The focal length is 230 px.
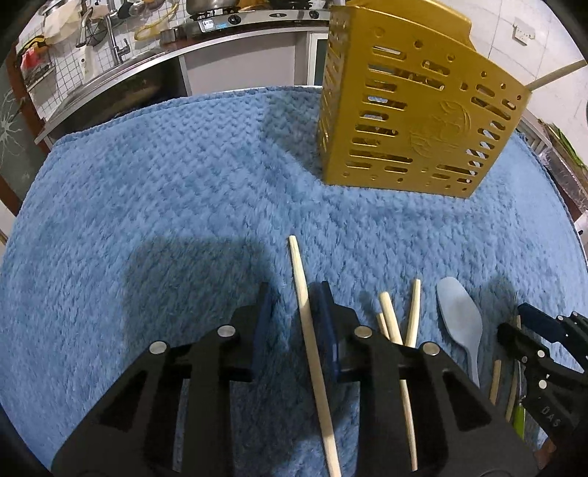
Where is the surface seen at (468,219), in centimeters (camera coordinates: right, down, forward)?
(15.7, -1.3, 15.9)

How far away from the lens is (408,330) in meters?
0.109

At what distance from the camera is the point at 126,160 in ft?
0.606

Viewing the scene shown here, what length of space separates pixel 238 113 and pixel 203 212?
0.137m

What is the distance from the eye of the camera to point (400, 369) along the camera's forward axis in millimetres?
61

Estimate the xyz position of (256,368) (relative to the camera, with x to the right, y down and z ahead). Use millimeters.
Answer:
(-13, 45, 66)

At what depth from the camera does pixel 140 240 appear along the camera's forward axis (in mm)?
139

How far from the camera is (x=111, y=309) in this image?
11.1 cm

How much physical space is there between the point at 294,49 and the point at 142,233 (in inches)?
44.71

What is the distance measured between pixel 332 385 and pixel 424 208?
0.147m

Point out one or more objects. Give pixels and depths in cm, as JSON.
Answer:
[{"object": "blue towel", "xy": [165, 191], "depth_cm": 16.2}]

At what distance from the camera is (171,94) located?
705mm

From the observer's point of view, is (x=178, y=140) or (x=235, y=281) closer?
(x=235, y=281)

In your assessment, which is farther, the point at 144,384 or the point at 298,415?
the point at 298,415

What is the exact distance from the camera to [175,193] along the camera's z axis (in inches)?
6.35

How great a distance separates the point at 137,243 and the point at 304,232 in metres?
0.122

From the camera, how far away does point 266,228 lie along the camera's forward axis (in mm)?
147

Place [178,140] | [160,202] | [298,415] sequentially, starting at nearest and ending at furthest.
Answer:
[298,415]
[160,202]
[178,140]
